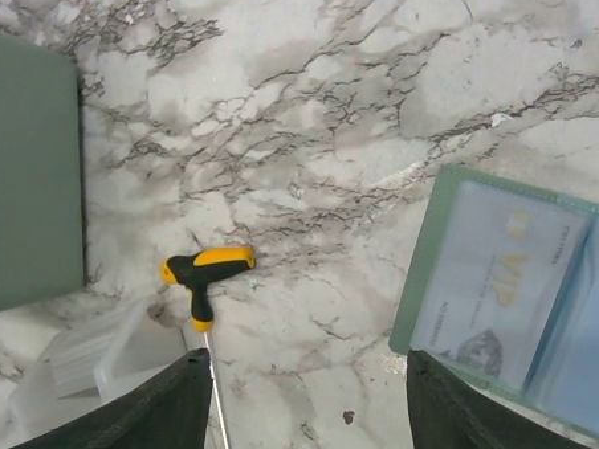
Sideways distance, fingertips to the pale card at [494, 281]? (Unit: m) Right by 0.088 m.
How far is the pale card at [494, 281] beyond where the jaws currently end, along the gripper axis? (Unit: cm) About 8.7 cm.
